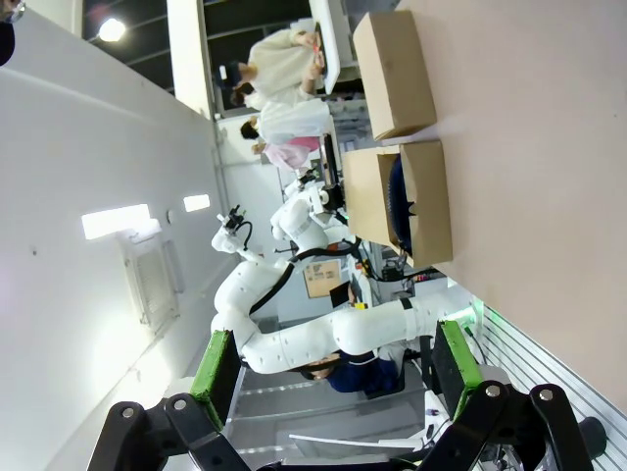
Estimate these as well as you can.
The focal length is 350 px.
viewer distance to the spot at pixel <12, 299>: 124.3 cm
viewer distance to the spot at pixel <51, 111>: 168.3 cm
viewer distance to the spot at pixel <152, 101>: 335.5 cm
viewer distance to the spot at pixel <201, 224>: 442.8 cm
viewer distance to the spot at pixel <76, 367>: 159.9 cm
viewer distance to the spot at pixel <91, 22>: 387.5 cm
